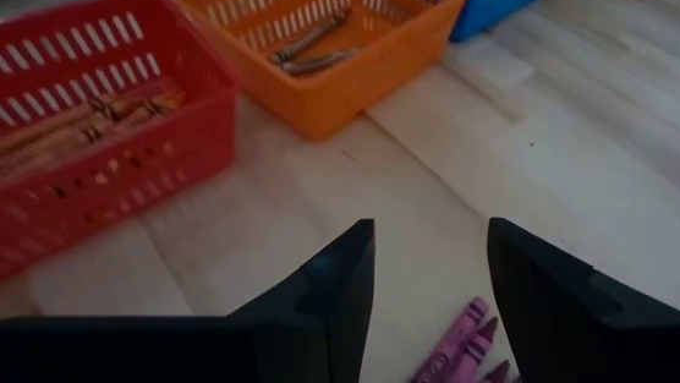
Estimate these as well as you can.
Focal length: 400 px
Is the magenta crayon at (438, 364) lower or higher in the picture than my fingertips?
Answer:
Lower
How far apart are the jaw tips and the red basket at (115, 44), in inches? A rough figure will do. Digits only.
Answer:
9
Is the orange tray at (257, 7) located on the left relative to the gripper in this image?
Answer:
Yes
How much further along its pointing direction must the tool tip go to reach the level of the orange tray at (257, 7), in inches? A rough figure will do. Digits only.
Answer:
7
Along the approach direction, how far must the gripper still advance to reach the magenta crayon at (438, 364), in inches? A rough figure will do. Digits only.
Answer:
1
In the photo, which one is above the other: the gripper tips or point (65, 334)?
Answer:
The gripper tips
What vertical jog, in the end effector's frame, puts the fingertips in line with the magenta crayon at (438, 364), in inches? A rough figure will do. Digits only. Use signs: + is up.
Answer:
-3
